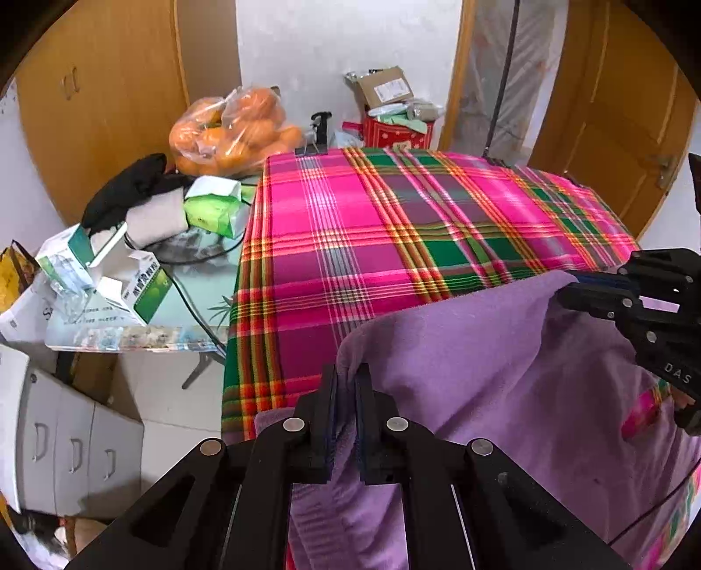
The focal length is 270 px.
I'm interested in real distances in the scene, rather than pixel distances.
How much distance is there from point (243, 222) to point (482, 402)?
0.43 metres

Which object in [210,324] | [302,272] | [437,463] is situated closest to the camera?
[437,463]

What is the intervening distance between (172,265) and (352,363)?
0.42 m

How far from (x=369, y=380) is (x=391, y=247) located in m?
0.17

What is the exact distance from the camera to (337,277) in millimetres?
223

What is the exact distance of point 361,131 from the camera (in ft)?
3.47

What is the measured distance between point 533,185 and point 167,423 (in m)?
1.23

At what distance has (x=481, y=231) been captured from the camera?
0.27 m

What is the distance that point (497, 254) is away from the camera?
0.25 m

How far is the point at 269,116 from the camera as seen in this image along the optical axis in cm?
47.1

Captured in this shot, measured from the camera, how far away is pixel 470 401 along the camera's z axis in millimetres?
142

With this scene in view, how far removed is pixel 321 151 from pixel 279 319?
30.0 cm

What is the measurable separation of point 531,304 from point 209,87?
3.250 feet

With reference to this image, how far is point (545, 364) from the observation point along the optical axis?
147mm

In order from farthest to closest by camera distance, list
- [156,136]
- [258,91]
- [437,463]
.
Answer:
[156,136] → [258,91] → [437,463]

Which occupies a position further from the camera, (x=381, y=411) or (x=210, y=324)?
(x=210, y=324)

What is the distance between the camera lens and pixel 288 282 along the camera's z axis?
21.9cm

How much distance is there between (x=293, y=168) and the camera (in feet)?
1.11

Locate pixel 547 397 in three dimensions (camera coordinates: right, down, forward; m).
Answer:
(0.138, 0.067, 0.141)

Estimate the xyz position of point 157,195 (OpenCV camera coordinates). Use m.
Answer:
(-0.388, -0.215, 0.417)

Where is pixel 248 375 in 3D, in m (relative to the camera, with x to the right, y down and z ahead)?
(-0.068, 0.051, 0.171)

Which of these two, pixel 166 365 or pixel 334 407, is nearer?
pixel 334 407

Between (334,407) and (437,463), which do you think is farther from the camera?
(334,407)
